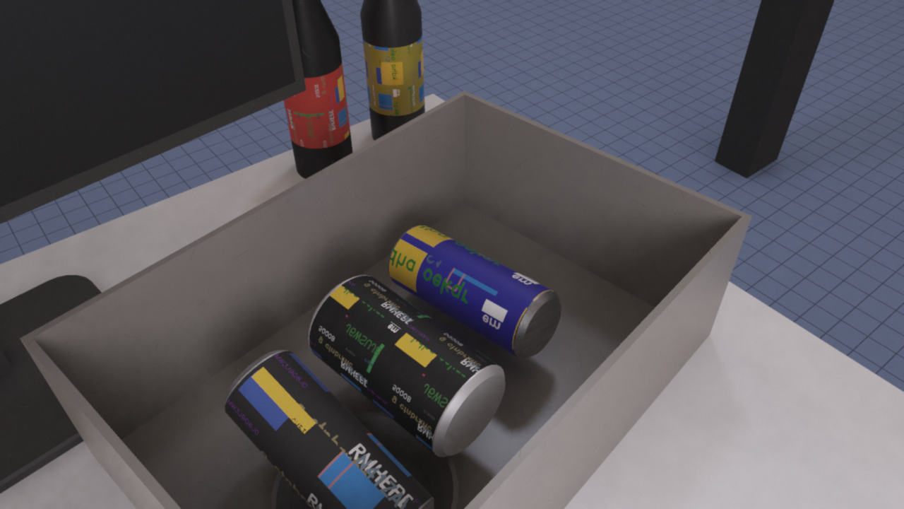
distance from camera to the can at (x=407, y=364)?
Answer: 41.9 cm
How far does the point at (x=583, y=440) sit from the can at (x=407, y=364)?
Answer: 11.2 cm
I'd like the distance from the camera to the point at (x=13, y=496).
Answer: 45.5 cm
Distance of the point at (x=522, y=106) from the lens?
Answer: 200.4 cm
